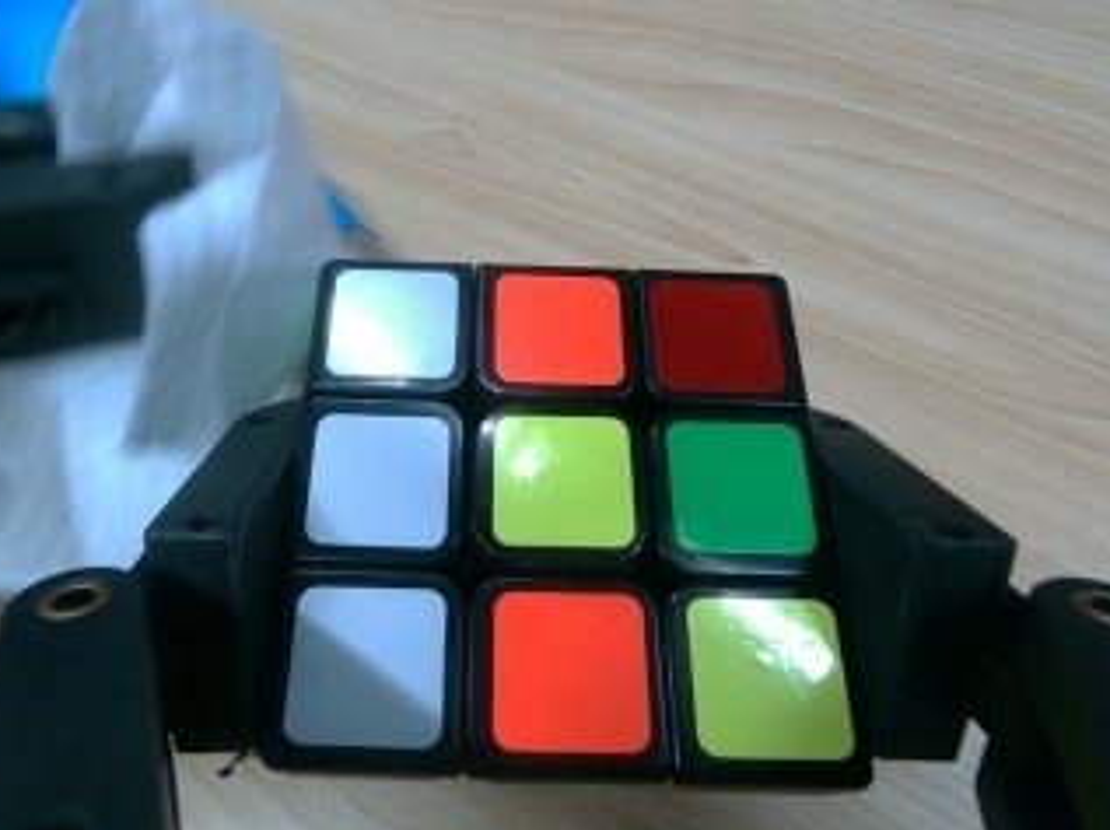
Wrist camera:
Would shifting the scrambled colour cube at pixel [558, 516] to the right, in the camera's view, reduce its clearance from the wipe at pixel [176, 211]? No
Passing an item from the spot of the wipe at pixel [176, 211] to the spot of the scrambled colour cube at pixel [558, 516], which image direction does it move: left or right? Right
